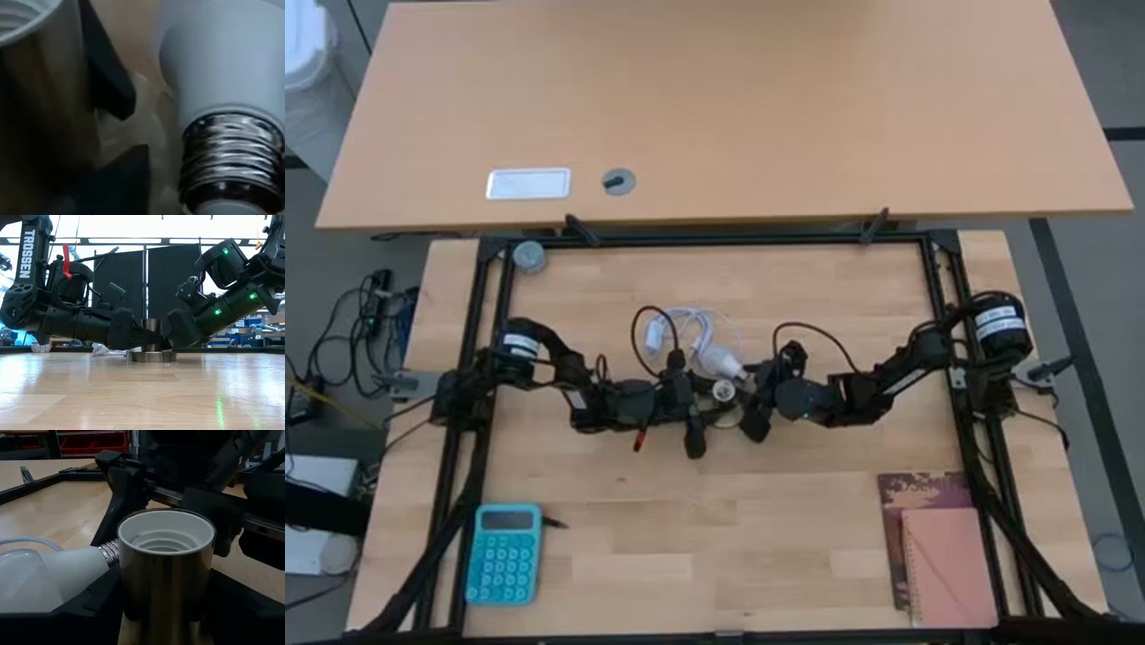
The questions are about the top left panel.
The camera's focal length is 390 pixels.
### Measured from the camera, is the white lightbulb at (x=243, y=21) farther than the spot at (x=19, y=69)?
yes

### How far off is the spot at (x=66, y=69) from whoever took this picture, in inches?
3.6 in or so.

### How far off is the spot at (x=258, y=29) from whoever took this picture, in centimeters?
Around 10.6 cm.

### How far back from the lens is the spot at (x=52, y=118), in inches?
About 3.7 in from the camera.

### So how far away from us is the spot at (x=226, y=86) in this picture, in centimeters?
Maybe 9.8 cm.

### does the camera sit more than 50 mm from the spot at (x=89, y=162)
yes

